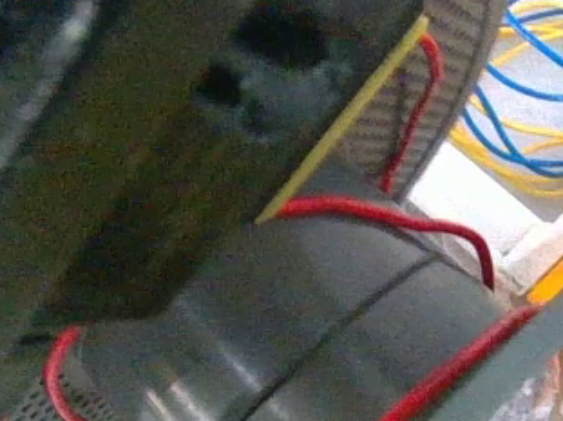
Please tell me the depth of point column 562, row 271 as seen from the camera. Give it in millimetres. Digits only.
278

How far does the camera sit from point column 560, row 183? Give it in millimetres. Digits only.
313

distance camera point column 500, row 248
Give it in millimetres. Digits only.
291

